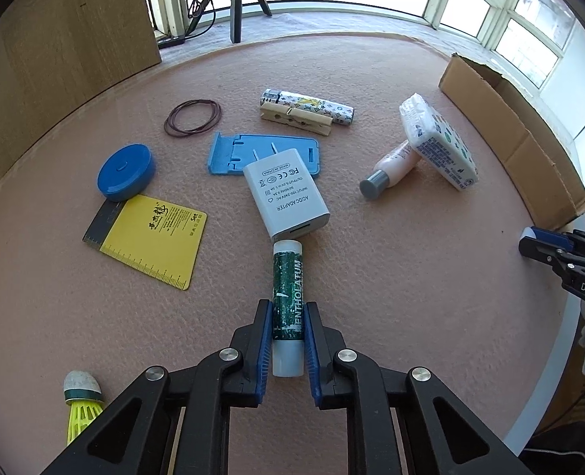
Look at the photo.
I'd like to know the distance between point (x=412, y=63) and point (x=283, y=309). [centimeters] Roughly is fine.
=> About 42 cm.
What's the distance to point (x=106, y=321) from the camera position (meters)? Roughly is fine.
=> 0.11 m, roughly.
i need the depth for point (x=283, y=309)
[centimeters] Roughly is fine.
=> About 11 cm from the camera.
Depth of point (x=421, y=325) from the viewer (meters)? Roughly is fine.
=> Roughly 0.13 m.
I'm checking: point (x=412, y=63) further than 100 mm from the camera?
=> Yes
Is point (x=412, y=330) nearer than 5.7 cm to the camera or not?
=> No
